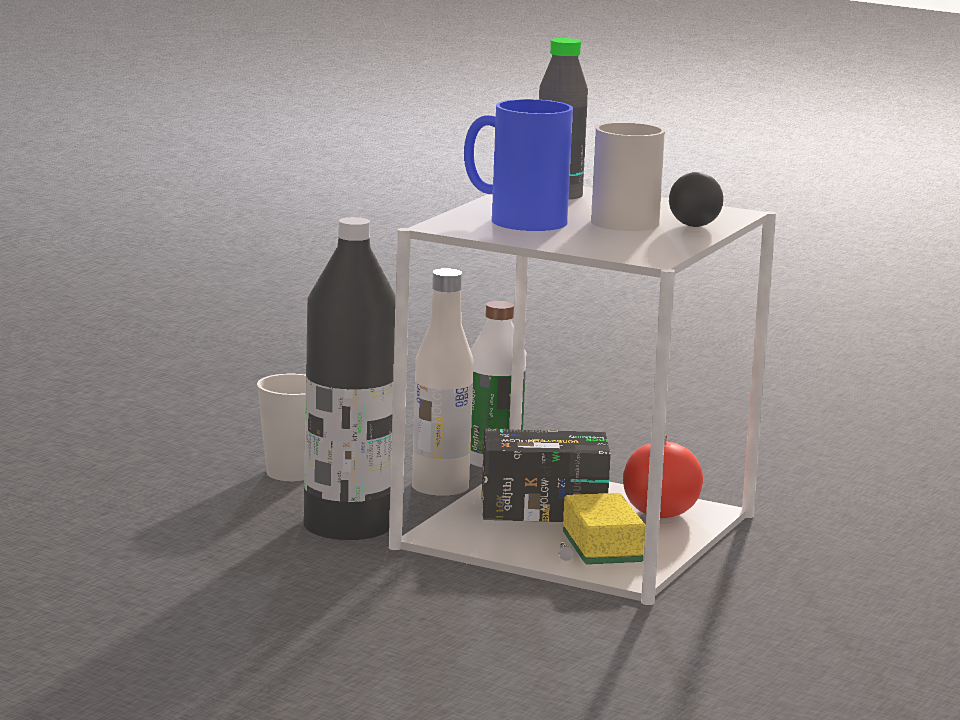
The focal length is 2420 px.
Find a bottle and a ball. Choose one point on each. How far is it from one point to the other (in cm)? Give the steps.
Bottle: at (349, 392), depth ~ 233.1 cm
Ball: at (696, 199), depth ~ 229.0 cm
Difference in the image plane ~ 37.8 cm
Depth difference = 233.1 - 229.0 = 4.1 cm
Distance = sqrt(difference in the image plane**2 + depth difference**2) = sqrt(37.8**2 + 4.1**2) = 38.0 cm
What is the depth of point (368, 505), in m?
2.371
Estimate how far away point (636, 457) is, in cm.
242.8
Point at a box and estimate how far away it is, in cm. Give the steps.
Pixel: (540, 472)
Edge pixels: (482, 474), (608, 477)
Span in the image = sqrt((608 - 482)**2 + (477 - 474)**2) = 126 px
Actual span ~ 12.5 cm
Depth = focal length * actual span / span in the image = 2420 * 12.5 / 126 = 240.1 cm
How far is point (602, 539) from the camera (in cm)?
231.0
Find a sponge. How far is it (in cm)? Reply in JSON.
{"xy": [603, 528], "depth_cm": 230.7}
